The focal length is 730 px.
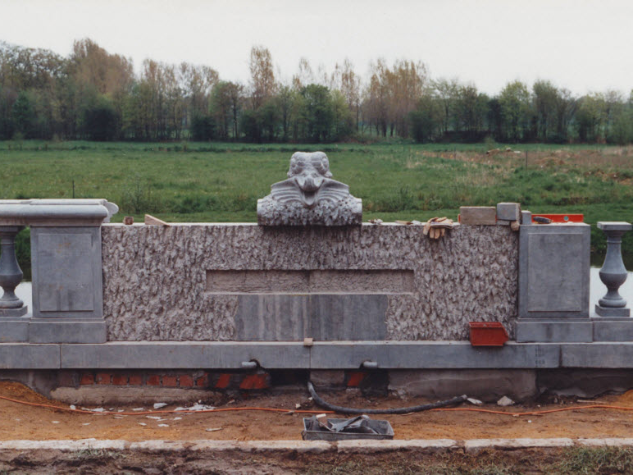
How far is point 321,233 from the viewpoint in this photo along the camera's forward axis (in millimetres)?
5931

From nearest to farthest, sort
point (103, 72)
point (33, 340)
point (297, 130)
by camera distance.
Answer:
point (33, 340)
point (297, 130)
point (103, 72)

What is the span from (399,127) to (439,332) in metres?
31.8

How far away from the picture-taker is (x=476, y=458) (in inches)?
169

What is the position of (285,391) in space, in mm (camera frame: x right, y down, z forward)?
(-255, 1277, 6063)

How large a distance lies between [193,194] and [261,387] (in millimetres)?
14304

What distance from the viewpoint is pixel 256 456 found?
14.1ft

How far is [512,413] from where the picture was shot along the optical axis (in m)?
5.61

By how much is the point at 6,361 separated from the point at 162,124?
30211mm

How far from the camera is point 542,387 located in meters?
6.09

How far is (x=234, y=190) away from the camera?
68.0 feet

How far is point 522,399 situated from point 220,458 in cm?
288

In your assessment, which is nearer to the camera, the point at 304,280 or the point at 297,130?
the point at 304,280

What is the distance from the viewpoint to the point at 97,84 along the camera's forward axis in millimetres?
38877

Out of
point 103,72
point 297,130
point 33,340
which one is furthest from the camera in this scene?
point 103,72

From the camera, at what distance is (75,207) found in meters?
5.77

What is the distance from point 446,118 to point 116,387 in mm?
33292

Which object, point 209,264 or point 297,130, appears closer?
point 209,264

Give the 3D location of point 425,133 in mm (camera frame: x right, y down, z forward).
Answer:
(5421, -5198, 36655)

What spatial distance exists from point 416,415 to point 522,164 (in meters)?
23.8

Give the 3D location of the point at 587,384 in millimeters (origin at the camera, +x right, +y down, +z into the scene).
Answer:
(2241, 1214, 6096)

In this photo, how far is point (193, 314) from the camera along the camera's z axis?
596cm
